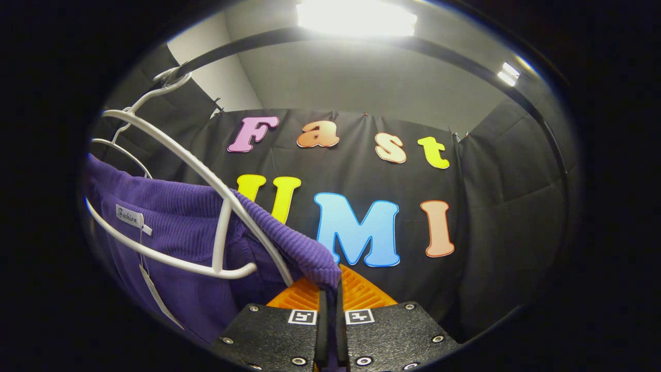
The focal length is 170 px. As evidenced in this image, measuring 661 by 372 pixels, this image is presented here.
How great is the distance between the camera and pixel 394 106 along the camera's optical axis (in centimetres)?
196.4

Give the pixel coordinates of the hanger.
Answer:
(221,236)

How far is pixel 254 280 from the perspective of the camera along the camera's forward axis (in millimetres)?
123

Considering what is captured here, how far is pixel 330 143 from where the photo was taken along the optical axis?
2.615 ft

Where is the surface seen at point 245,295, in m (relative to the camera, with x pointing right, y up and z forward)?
(-0.089, -0.123, 0.119)

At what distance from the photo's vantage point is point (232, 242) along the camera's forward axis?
0.389 feet

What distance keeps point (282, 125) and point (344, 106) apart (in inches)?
64.41

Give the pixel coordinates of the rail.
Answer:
[438,51]

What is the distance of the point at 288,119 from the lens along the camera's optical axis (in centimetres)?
89.4

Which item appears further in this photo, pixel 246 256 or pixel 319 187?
pixel 319 187

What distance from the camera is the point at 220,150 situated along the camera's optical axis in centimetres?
77.1

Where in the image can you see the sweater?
(175, 232)

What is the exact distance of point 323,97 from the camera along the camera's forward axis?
1.98 meters

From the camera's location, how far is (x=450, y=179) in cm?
70.8

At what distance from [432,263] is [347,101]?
90.92 inches

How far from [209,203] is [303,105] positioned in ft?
8.19

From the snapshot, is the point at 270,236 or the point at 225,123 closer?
the point at 270,236

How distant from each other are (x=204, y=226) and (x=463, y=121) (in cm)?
303.6

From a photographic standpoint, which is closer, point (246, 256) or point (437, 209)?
point (246, 256)

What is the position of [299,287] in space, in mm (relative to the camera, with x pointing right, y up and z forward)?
(-22, -77, 95)
